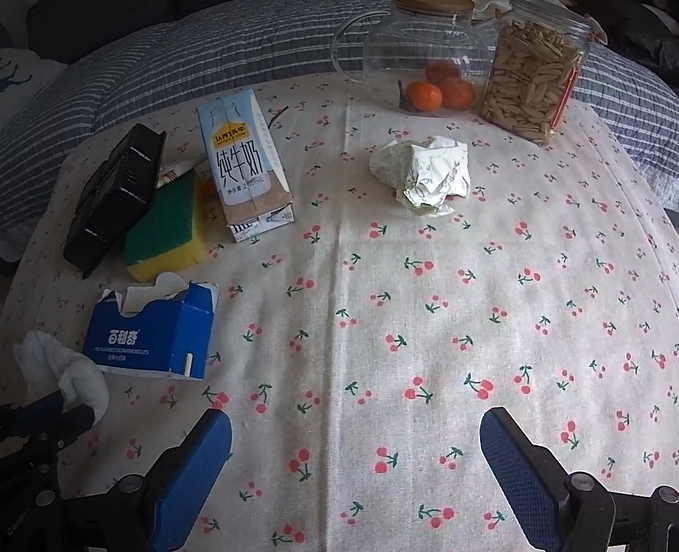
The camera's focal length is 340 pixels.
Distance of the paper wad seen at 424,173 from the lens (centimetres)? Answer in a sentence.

The paper wad seen at 424,173 sits 21 cm from the camera.

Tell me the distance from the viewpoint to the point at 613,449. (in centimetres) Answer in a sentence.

From the viewpoint of this photo, the point at 613,449 is 14 cm away.

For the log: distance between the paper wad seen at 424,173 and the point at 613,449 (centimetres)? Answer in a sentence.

The paper wad seen at 424,173 and the point at 613,449 are 22 cm apart.

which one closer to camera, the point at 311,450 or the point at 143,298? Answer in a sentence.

The nearer to the camera, of the point at 311,450 and the point at 143,298, is the point at 311,450.

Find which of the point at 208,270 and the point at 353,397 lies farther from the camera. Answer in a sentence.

Between the point at 208,270 and the point at 353,397, the object deeper in the scene is the point at 208,270.

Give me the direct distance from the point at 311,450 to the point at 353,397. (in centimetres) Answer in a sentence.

The vector from the point at 311,450 to the point at 353,397 has a length of 4 cm.

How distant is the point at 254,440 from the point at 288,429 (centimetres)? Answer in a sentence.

The direct distance between the point at 288,429 and the point at 254,440 works out to 2 cm.

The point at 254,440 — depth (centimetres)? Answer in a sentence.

The camera is separated from the point at 254,440 by 17 cm.

